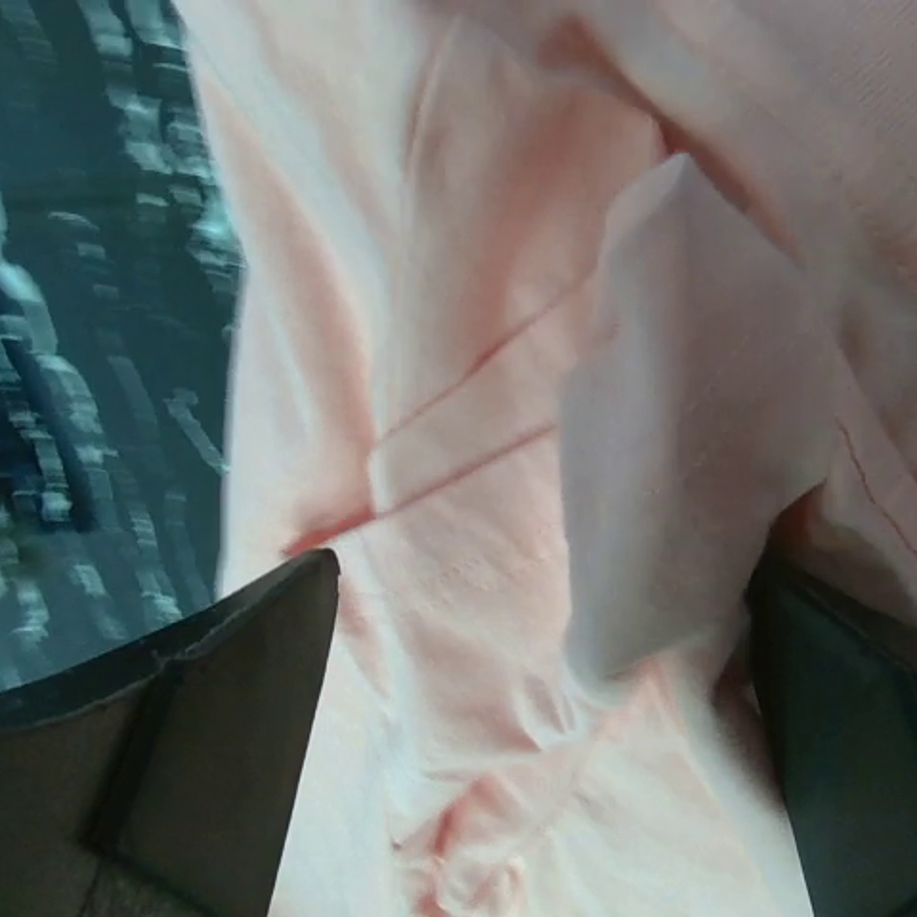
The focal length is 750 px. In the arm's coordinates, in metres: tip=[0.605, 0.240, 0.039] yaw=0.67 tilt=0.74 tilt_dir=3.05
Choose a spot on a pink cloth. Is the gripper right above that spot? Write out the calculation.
Pink cloth: at (686, 272)
Where the gripper would land: (545, 556)
Error right in the picture ~ 0.031 m
Error up in the picture ~ 0.060 m
Picture right, in the arm's axes = (cos(yaw), sin(yaw)) = (cos(0.67), sin(0.67)) = (0.784, 0.621)
Picture up, in the arm's axes = (-sin(yaw), cos(yaw)) = (-0.621, 0.784)
Move = error right * picture right + error up * picture up = 0.031 * (0.784, 0.621) + 0.060 * (-0.621, 0.784) = (-0.013, 0.066) m
Goal = tip + move = (0.605, 0.240) + (-0.013, 0.066) = (0.592, 0.306) m
Length of the move = sqrt((-0.013)**2 + 0.066**2) = 0.067 m
Lined up (within 0.02 m)? 0.067 >= 0.02, so no
